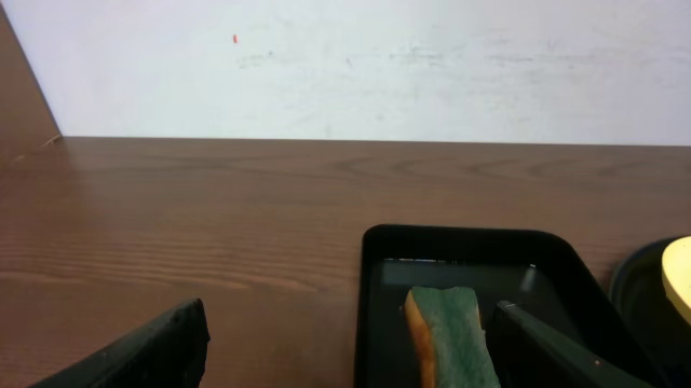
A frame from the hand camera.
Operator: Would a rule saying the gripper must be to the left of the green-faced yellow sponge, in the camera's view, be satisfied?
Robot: yes
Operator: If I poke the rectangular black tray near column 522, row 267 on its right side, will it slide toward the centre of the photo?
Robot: yes
